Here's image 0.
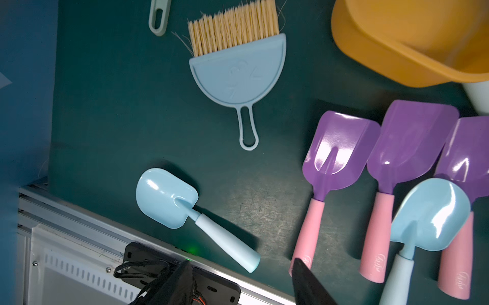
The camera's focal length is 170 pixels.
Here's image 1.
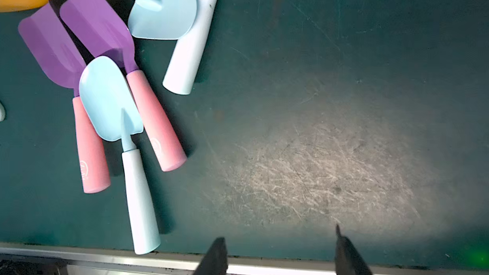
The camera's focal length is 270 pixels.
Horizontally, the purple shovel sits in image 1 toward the left.
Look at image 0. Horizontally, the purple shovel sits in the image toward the right.
